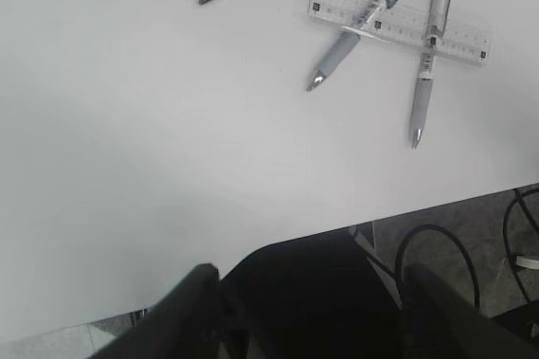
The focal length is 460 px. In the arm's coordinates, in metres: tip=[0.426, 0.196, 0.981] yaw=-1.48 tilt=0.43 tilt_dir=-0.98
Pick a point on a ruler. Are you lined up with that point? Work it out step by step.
Ruler: at (335, 5)
Where the gripper would land: (189, 172)
Offset right in the picture ≈ 0.107 m
Offset up in the picture ≈ 0.117 m
Picture right, in the arm's axes = (cos(yaw), sin(yaw)) = (cos(-1.48), sin(-1.48)) = (0.091, -0.996)
Picture up, in the arm's axes = (-sin(yaw), cos(yaw)) = (0.996, 0.091)
Move = offset right * picture right + offset up * picture up = 0.107 * (0.091, -0.996) + 0.117 * (0.996, 0.091) = (0.126, -0.096) m
Target = tip + move = (0.426, 0.196) + (0.126, -0.096) = (0.552, 0.100) m
Distance to move = sqrt(0.126^2 + (-0.096)^2) = 0.158 m
Lined up (within 0.02 m)? 0.158 >= 0.02, so no
